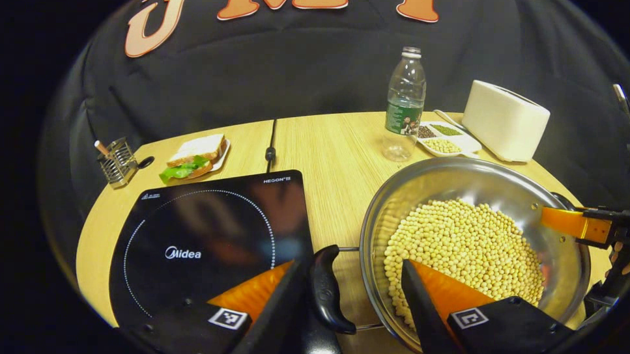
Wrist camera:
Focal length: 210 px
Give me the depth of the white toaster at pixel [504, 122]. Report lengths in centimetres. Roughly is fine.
Around 29cm
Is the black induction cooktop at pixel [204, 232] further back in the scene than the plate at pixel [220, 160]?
No
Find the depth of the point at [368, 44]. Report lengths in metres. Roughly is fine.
Around 0.45m
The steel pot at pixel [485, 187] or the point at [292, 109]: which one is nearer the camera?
The steel pot at pixel [485, 187]
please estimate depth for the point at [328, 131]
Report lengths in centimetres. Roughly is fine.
Around 49cm
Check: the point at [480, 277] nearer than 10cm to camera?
No
